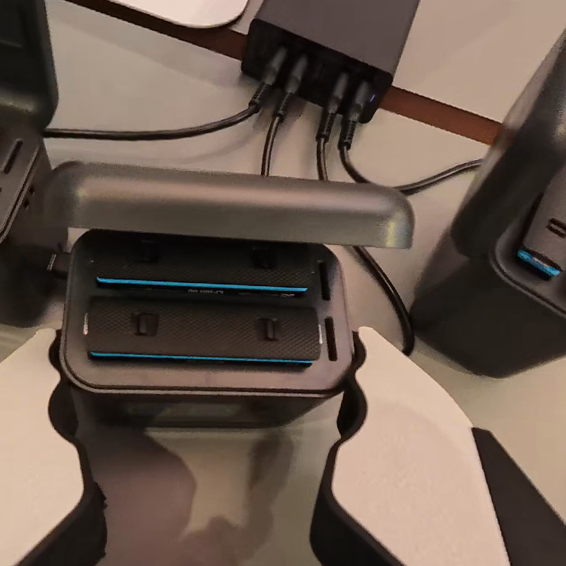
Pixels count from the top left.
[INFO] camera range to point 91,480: 6.5 cm
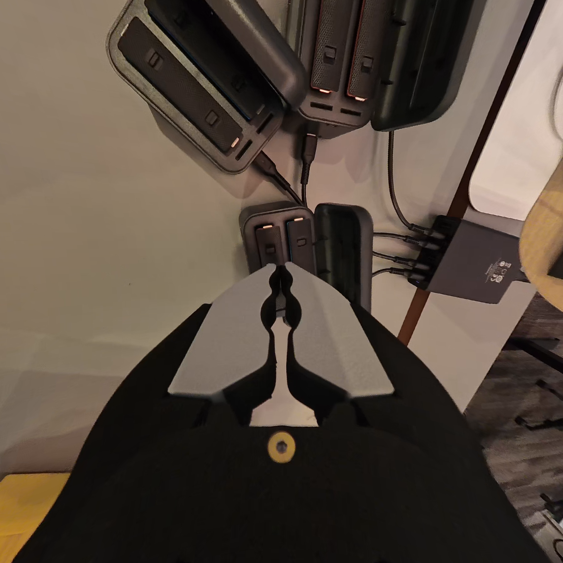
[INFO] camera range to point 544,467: 239.0 cm
